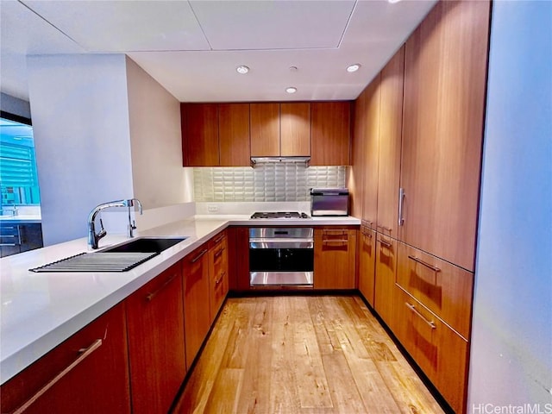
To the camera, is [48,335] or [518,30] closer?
[48,335]

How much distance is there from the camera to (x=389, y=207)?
5.96 ft

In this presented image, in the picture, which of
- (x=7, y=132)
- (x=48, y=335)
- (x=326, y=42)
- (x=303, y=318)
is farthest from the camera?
(x=7, y=132)

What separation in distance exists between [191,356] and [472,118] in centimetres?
200

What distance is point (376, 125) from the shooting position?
2.07 meters

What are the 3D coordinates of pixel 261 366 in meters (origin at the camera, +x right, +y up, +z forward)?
(-0.10, -1.10, 1.57)

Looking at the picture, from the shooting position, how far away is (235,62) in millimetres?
1853

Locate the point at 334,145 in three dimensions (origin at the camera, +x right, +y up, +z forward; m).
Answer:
(0.70, 0.74, 2.76)

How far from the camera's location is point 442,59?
3.92 ft

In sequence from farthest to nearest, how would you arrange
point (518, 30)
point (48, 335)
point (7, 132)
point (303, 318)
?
point (7, 132), point (303, 318), point (518, 30), point (48, 335)

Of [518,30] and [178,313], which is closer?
[518,30]

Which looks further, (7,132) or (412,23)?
(7,132)

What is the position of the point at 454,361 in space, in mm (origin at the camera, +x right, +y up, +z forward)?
(899, -778, 1152)

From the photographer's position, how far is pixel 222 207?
3.07 m

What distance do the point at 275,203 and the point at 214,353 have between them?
1.84 metres

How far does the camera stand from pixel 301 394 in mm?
1356

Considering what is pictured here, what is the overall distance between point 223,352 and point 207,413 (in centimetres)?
47

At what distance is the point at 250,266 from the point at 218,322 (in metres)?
0.65

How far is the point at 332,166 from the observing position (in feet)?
9.89

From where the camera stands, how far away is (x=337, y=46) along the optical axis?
64.6 inches

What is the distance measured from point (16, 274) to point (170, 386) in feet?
2.81

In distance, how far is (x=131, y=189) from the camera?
180cm

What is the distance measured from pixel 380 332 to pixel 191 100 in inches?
120
